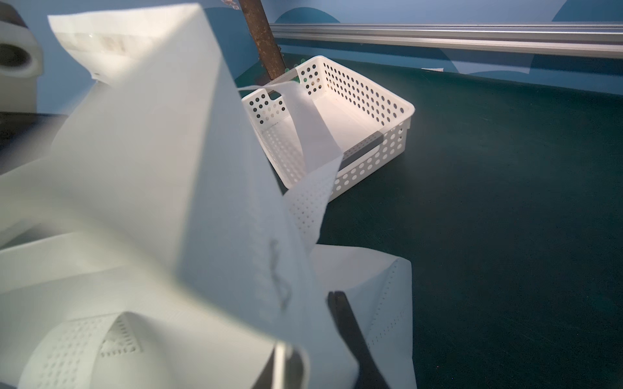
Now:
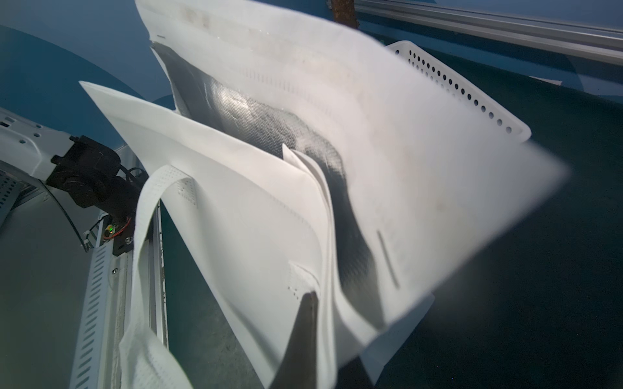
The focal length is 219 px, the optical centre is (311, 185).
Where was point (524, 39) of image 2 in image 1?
[407, 41]
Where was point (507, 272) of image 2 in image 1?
[424, 221]
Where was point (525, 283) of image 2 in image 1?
[438, 226]
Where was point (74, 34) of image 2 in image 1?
out of view
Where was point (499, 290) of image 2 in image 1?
[420, 237]
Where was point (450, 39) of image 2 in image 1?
[358, 49]
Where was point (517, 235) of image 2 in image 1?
[427, 190]
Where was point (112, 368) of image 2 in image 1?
out of view
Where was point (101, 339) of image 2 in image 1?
out of view
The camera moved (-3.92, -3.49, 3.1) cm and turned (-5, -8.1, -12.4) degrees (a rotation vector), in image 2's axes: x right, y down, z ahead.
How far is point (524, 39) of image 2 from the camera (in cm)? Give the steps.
In image 1: (407, 41)
Lens distortion: small, but non-square pixels can throw off triangulation
Depth by eye ≈ 37.6 cm
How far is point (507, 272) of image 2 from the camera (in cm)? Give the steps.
In image 1: (424, 221)
Lens distortion: small
With the camera's turn undone = (424, 221) rotated by (5, 8.1, 12.4) degrees = (455, 232)
Parallax in x = 455 - 507 = -52 px
Pixels from centre = 455 - 311 = 144 px
Depth = (focal length · move right - pixels from centre · move ahead) / parallax = (219 · (-3.92) - 144 · 3.1) / (-52) = (-858.48 - 446.4) / (-52) = -1304.88 / (-52) = 25.1 cm
